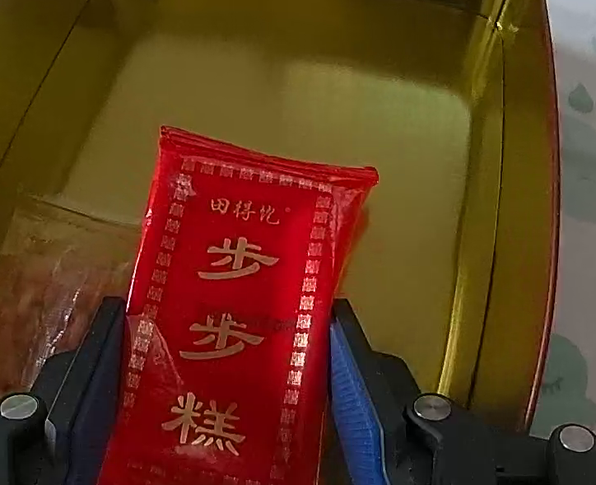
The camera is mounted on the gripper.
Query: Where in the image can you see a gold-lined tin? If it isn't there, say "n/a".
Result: (534, 82)
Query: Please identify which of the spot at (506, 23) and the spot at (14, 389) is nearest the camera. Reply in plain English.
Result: The spot at (14, 389), by the look of it.
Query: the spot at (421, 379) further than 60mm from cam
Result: Yes
